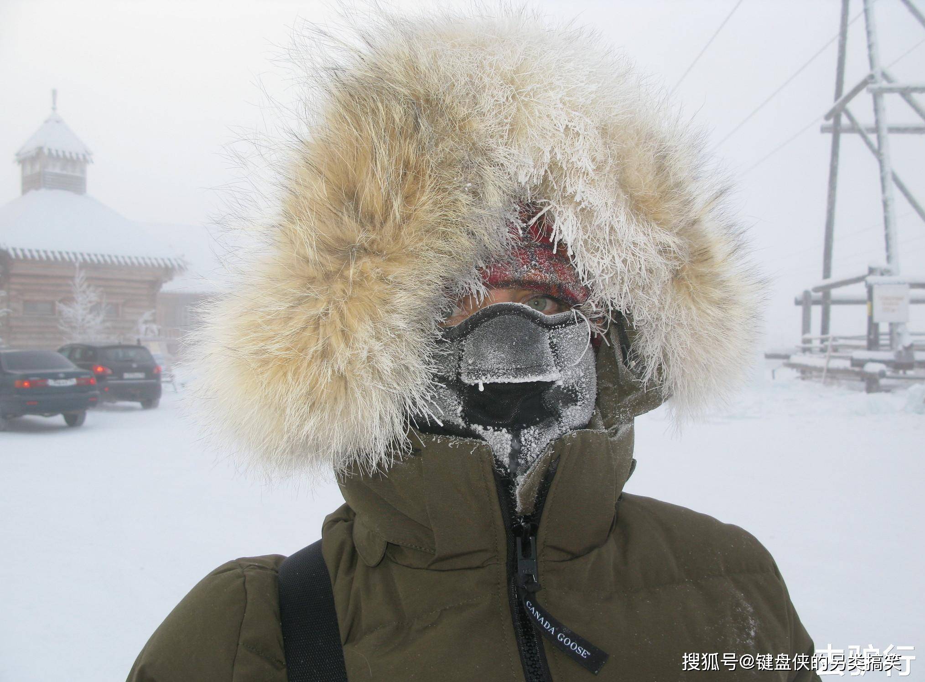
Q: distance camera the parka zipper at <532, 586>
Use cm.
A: 49.4 cm
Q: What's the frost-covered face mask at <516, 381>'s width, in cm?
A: 15.4 cm
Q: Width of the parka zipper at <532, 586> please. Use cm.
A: 2.5 cm
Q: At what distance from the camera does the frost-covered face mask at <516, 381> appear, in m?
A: 0.559 m
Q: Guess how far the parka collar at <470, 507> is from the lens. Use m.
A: 0.505 m
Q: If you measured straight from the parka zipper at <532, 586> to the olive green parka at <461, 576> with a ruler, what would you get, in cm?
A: 5.6 cm
